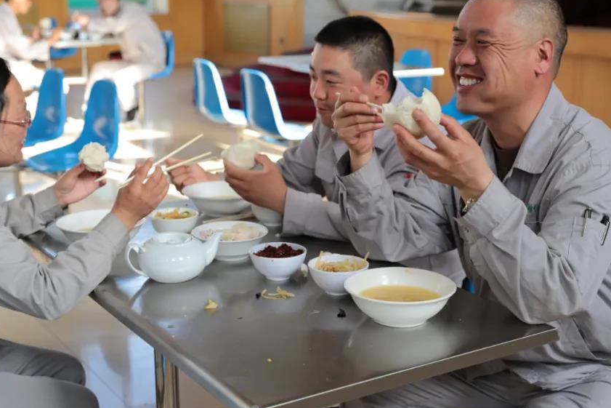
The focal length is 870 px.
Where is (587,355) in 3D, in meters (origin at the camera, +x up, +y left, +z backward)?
(-0.31, -0.58, -1.79)

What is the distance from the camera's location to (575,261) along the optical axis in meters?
1.61

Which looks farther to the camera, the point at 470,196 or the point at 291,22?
the point at 291,22

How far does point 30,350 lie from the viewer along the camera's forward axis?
86.5 inches

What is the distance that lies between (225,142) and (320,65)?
485cm

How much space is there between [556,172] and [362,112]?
42cm

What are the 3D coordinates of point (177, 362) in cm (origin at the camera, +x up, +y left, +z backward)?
(-27, 22, -148)

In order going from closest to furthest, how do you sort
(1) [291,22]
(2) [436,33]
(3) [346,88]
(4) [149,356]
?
(3) [346,88] → (4) [149,356] → (2) [436,33] → (1) [291,22]

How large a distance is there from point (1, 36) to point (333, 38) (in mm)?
6446

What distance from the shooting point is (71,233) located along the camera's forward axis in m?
2.18

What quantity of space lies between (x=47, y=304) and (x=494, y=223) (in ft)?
2.89

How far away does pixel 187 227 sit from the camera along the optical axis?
221 centimetres

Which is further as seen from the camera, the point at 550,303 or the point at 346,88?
the point at 346,88

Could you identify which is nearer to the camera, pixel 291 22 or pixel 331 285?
pixel 331 285

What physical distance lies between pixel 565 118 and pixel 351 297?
23.2 inches

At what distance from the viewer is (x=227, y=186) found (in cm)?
254

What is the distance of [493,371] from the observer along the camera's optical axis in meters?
1.93

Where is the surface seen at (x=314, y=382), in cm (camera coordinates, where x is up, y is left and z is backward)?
(-28, -1, -138)

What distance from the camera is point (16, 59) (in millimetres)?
8296

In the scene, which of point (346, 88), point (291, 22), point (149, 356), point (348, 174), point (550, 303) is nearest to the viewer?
point (550, 303)

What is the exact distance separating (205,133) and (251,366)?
6.35 m

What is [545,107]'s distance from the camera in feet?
6.06

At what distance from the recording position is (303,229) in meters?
2.20
